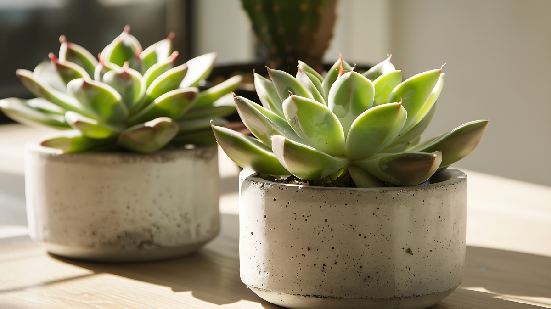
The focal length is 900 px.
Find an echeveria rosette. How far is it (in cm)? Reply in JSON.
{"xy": [346, 127], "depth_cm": 38.9}
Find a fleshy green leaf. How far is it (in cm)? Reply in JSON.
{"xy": [402, 167], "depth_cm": 37.6}
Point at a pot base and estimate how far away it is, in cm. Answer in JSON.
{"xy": [123, 253], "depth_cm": 47.2}
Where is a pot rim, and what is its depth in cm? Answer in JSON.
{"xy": [444, 173], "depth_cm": 41.8}
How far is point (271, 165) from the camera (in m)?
0.404
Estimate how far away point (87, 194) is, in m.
0.471
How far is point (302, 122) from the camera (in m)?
0.378
